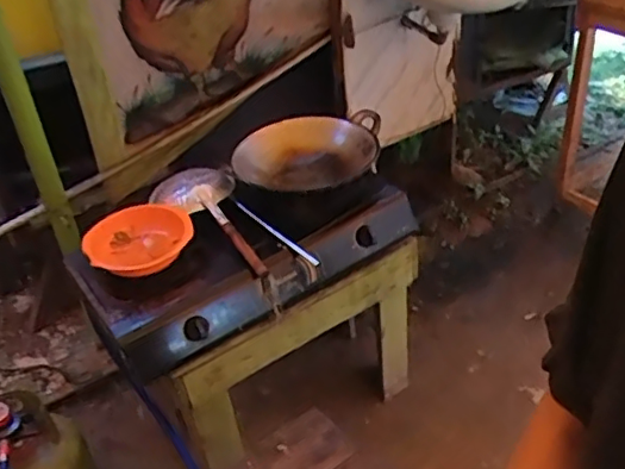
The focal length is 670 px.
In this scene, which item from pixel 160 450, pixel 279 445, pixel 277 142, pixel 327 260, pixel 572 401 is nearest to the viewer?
pixel 572 401

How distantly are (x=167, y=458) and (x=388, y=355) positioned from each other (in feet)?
2.11

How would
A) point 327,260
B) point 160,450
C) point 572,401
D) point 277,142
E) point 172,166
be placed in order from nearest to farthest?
point 572,401 < point 327,260 < point 277,142 < point 160,450 < point 172,166

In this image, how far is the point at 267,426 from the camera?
75.85 inches

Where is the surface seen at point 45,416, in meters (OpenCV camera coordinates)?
(-0.631, 0.431, 1.636)

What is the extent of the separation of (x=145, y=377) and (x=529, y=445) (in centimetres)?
101.1

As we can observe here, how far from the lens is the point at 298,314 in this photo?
1432 mm

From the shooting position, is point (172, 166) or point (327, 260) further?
point (172, 166)

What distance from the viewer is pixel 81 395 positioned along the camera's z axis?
1926 millimetres

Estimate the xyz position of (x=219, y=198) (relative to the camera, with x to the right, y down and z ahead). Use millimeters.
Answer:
(-207, -81, 1516)

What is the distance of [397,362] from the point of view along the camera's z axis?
179.0 centimetres

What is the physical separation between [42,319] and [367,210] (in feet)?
4.12

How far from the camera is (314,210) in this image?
57.42 inches

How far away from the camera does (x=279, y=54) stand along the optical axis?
2103mm

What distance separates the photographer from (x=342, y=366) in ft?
6.45

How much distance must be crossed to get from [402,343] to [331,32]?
3.423 ft

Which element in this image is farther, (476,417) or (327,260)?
(476,417)

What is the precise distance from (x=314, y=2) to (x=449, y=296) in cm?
103.6

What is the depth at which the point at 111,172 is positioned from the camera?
1.87 metres

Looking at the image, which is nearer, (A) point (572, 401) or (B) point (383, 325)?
(A) point (572, 401)

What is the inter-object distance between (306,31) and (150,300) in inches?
45.80

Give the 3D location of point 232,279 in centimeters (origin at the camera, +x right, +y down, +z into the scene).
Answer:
(-16.6, 9.3, 141.5)

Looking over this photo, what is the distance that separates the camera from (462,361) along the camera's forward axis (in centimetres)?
190.3
